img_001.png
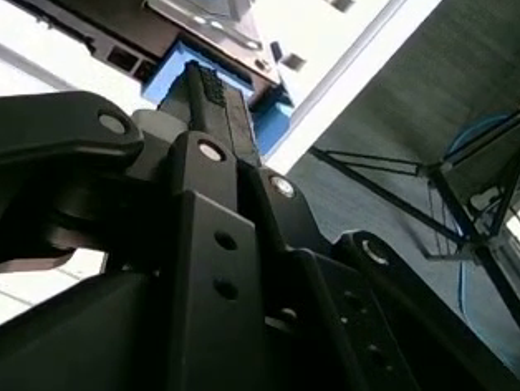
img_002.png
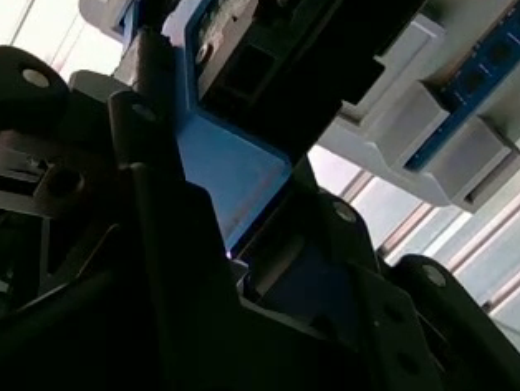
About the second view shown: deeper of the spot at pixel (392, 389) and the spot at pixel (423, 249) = The spot at pixel (423, 249)
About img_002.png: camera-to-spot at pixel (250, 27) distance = 117 mm
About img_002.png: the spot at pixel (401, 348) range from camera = 91 mm
